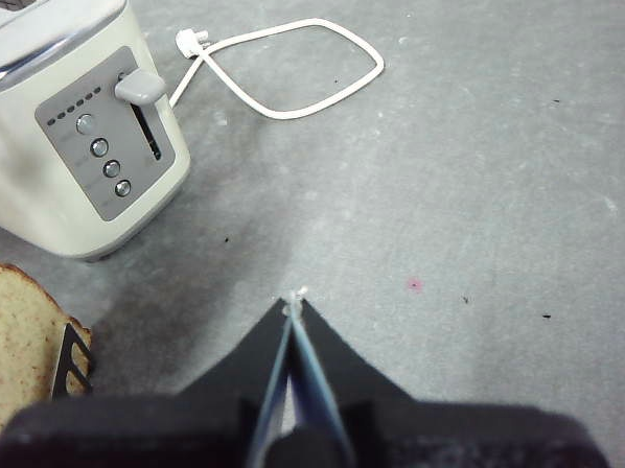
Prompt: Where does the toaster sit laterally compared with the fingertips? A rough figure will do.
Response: About 15 cm left.

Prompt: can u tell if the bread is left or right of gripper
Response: Left, I think.

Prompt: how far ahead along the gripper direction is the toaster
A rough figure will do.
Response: Still 20 cm.

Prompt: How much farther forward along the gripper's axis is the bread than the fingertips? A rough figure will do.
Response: Around 8 cm to go.

